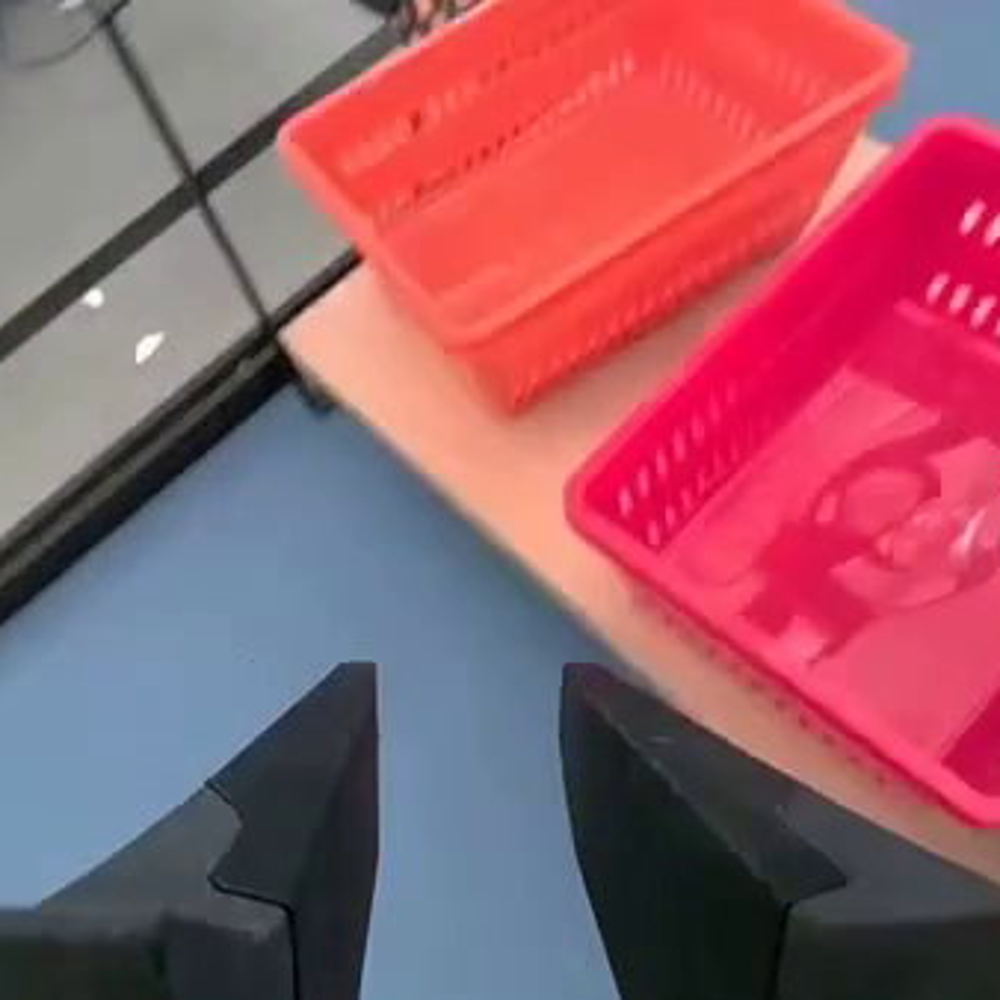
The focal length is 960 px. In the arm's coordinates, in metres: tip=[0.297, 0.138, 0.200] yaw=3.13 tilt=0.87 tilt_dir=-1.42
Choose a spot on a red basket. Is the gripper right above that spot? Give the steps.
Red basket: at (942, 489)
Where the gripper would land: (548, 929)
Gap right in the image: about 0.120 m
Gap up in the image: about 0.103 m
Image right, in the arm's axes = (cos(yaw), sin(yaw)) = (cos(3.13), sin(3.13)) = (-1.000, 0.012)
Image up, in the arm's axes = (-sin(yaw), cos(yaw)) = (-0.012, -1.000)
Move = gap right * image right + gap up * image up = 0.120 * (-1.000, 0.012) + 0.103 * (-0.012, -1.000) = (-0.121, -0.102) m
New position = tip + move = (0.297, 0.138) + (-0.121, -0.102) = (0.176, 0.036) m
Length of the move = sqrt((-0.121)^2 + (-0.102)^2) = 0.158 m
Lined up (within 0.02 m)? 0.158 >= 0.02, so no
